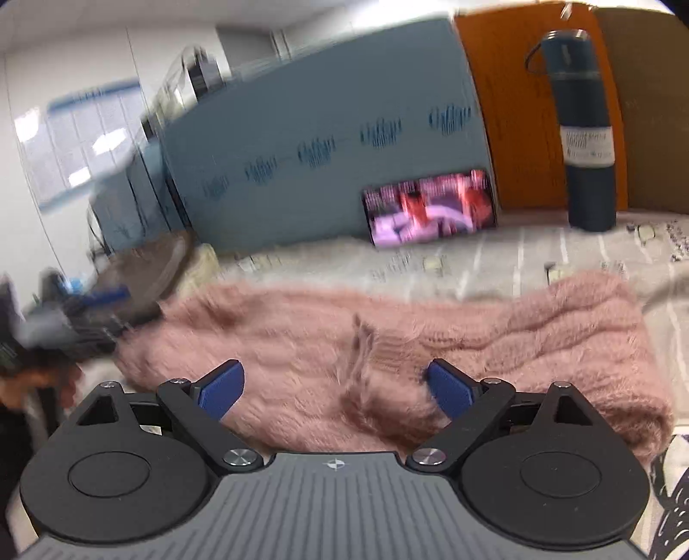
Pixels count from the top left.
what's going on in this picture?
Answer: a gripper is over a bed-like surface with a crumpled pink knitted item on a pale printed sheet, with a lit phone-like screen and a dark flask behind it.
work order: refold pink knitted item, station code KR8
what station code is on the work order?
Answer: KR8
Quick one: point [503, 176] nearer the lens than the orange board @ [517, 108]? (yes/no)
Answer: no
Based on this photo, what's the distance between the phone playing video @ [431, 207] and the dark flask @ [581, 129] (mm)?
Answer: 205 millimeters
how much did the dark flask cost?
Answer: can't tell from the photo
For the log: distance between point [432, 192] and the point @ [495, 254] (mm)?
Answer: 114 millimeters
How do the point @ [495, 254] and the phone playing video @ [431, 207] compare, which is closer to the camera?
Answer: the point @ [495, 254]
